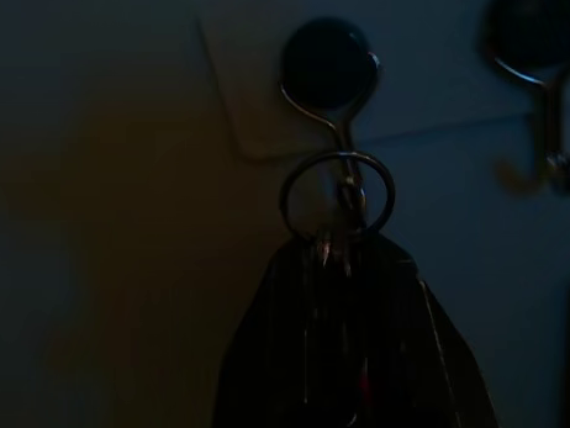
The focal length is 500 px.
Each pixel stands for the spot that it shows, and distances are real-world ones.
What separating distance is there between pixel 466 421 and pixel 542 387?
82 mm

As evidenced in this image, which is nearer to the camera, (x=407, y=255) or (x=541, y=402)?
(x=407, y=255)

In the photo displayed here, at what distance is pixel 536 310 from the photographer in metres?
0.122

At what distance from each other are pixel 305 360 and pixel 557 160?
70mm

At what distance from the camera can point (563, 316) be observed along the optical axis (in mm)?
121

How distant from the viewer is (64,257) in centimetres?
13.2

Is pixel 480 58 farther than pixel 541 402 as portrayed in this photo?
No

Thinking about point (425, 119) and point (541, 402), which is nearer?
point (425, 119)

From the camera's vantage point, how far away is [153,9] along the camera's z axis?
0.104 meters

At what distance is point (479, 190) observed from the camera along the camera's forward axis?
11.1 cm

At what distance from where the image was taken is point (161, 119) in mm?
114

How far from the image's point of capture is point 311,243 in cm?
9.6

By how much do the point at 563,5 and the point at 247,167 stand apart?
0.071 m

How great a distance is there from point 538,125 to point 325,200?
0.048 m

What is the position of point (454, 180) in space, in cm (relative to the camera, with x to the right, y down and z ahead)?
(3.8, -0.7, 11.1)

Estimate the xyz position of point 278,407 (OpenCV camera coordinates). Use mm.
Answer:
(-1, 25, 66)

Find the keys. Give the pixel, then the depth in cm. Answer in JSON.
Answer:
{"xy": [333, 252], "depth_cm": 9.7}

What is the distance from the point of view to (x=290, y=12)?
0.099 metres
